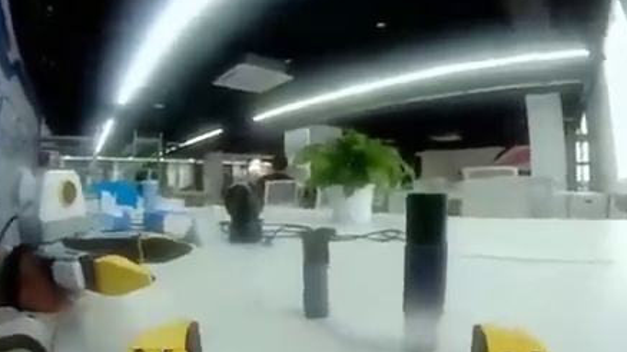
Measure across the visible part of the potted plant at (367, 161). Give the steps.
Physical size ≈ 24.5 cm
Opposite edges: (328, 190), (389, 145)
Size in pixels = √((389 - 328)² + (190 - 145)²) = 76 px
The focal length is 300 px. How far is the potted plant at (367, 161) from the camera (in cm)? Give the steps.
Distance from the camera = focal length · physical size / size in pixels = 300 · 24.5 / 76 = 96.7 cm
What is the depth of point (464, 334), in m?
0.226
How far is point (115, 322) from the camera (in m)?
0.212
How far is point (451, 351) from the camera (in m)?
0.202
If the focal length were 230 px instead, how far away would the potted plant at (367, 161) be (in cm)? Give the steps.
Distance from the camera = focal length · physical size / size in pixels = 230 · 24.5 / 76 = 74.1 cm
